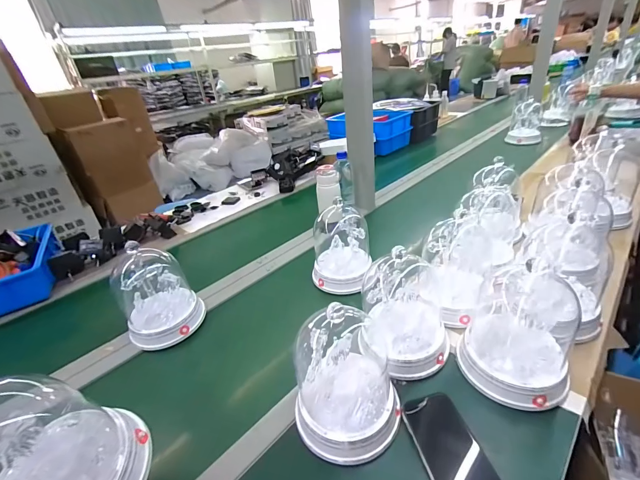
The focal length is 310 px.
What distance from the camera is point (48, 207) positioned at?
2.013 m

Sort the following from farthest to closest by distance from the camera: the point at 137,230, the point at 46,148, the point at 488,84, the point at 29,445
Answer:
1. the point at 488,84
2. the point at 46,148
3. the point at 137,230
4. the point at 29,445

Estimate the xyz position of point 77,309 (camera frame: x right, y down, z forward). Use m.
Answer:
(-0.811, 0.234, 1.038)

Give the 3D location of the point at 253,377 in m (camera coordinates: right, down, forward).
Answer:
(-0.163, 0.340, 0.763)

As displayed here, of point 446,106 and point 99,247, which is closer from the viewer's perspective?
point 99,247

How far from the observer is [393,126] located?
1498 millimetres

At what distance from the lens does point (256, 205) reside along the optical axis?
1.215 m

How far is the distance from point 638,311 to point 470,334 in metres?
1.296

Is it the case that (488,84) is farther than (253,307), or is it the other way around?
(488,84)

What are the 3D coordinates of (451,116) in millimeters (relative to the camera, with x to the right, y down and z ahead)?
(861, -814, 2035)

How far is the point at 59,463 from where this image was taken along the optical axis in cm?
36.2

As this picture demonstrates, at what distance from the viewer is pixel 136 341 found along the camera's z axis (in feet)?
2.100

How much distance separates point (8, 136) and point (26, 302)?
100.2cm

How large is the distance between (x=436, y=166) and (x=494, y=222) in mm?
759

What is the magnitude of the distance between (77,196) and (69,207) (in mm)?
95

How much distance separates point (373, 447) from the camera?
0.407m

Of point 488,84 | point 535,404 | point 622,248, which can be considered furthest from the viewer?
point 488,84

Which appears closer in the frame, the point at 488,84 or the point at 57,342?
the point at 57,342

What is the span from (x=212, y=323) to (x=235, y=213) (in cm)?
55.3

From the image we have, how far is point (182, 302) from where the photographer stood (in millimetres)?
674

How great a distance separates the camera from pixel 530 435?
0.422 m

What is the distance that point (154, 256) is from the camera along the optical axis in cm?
63.8

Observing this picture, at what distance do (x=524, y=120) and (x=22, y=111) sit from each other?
251.1cm
